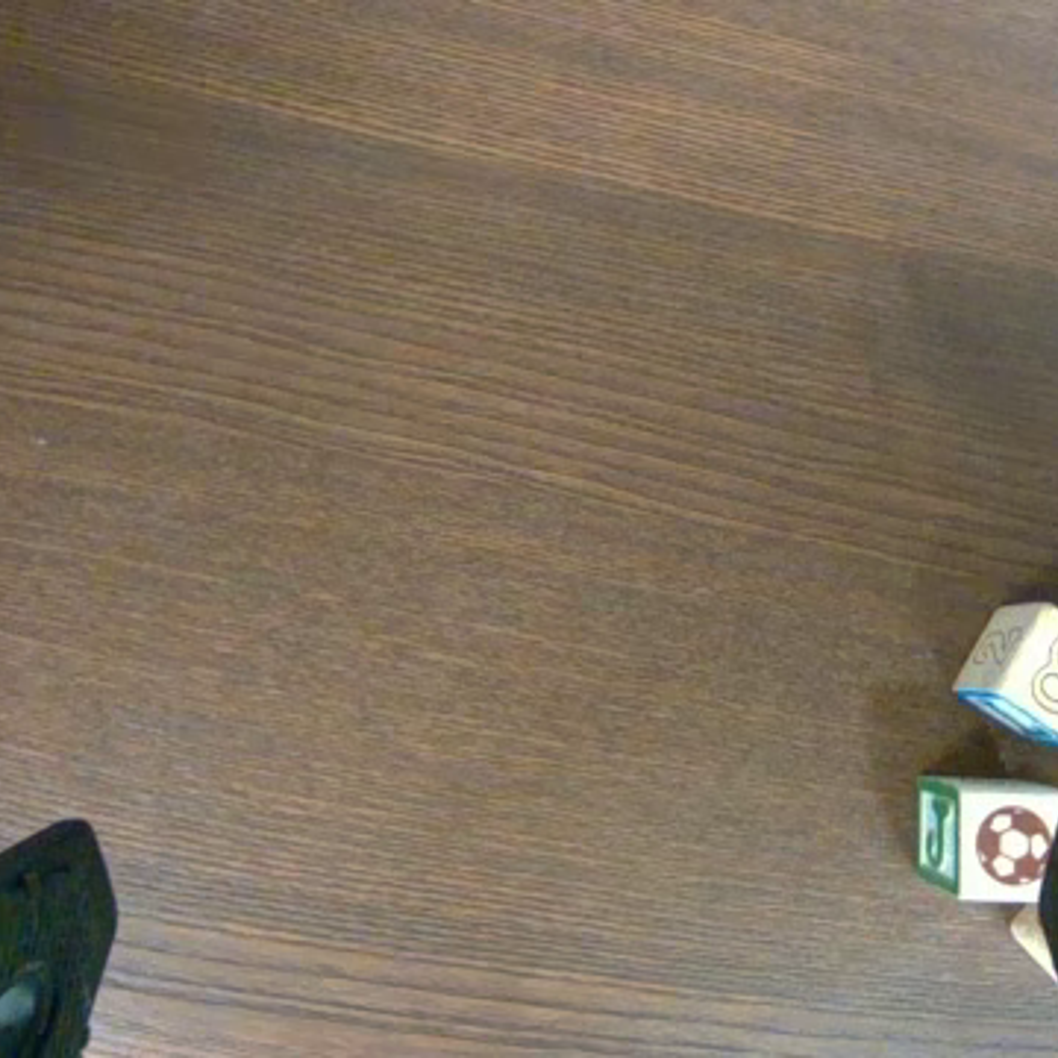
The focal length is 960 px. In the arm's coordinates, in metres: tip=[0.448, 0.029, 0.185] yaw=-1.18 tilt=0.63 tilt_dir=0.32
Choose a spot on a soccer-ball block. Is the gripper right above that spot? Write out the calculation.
Soccer-ball block: pixel (983, 818)
Going straight down, the gripper lands at: (548, 754)
Gap right in the picture ~ 0.118 m
Gap up in the picture ~ -0.015 m
Picture right, in the arm's axes = (cos(yaw), sin(yaw)) = (cos(-1.18), sin(-1.18)) = (0.381, -0.925)
Picture up, in the arm's axes = (-sin(yaw), cos(yaw)) = (0.925, 0.381)
Move = gap right * picture right + gap up * picture up = 0.118 * (0.381, -0.925) + (-0.015) * (0.925, 0.381) = (0.031, -0.115) m
Goal = tip + move = (0.448, 0.029) + (0.031, -0.115) = (0.479, -0.086) m
Distance to move = sqrt(0.031**2 + (-0.115)**2) = 0.119 m
Lined up (within 0.02 m)? 0.119 >= 0.02, so no
